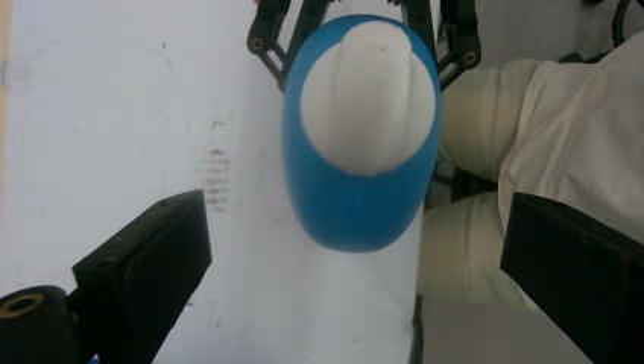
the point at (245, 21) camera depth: 37.6 cm
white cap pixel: (368, 106)
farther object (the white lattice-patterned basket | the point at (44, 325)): white lattice-patterned basket not visible
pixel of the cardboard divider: cardboard divider not found
